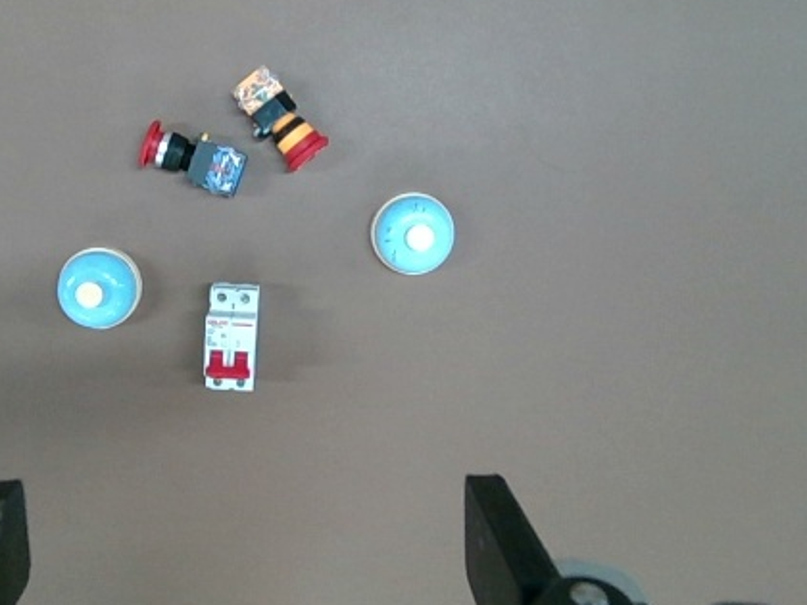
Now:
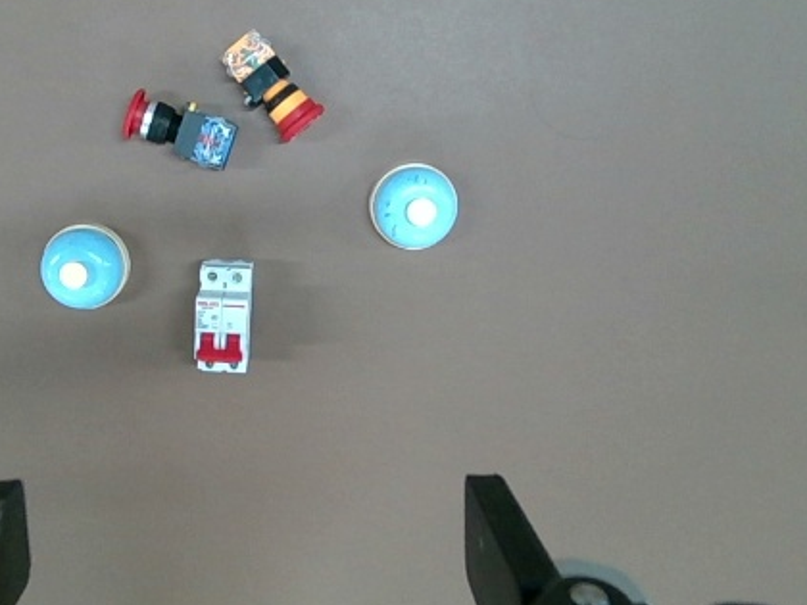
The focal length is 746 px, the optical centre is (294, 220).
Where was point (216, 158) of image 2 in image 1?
[226, 186]
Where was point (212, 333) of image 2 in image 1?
[221, 350]
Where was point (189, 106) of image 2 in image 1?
[201, 136]
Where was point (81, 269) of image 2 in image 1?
[97, 290]
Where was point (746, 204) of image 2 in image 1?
[726, 233]
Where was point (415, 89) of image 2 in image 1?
[414, 123]
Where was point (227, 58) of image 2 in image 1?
[238, 92]
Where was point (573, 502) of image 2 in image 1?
[567, 521]
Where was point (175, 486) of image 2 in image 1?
[182, 503]
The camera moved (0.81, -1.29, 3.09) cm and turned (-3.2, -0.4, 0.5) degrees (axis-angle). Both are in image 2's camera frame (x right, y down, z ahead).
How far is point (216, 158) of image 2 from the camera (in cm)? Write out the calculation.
Match in image 1: (226, 186)
Lens distortion: small
Without the rotation = (226, 186) rotated by (3.2, 0.4, -0.5) degrees = (231, 145)
Shift in x = 231 − 216 = 15 px
Pixels from centre = 231 − 294 = -63 px
Depth = (focal length × move right − pixels from centre × move ahead) ÷ shift = (746 × 0.81 − (-63) × 3.09) ÷ 15 = (604.26 − (-194.67)) ÷ 15 = 798.93 ÷ 15 = 53.3 cm
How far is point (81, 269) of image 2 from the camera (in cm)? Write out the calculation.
Match in image 1: (97, 290)
Lens distortion: small
Without the rotation = (97, 290) rotated by (3.2, 0.4, -0.5) degrees = (104, 250)
Shift in x = 104 − 81 = 23 px
Pixels from centre = 104 − 294 = -190 px
Depth = (focal length × move right − pixels from centre × move ahead) ÷ shift = (746 × 0.81 − (-190) × 3.09) ÷ 23 = (604.26 − (-587.1)) ÷ 23 = 1191.36 ÷ 23 = 51.8 cm
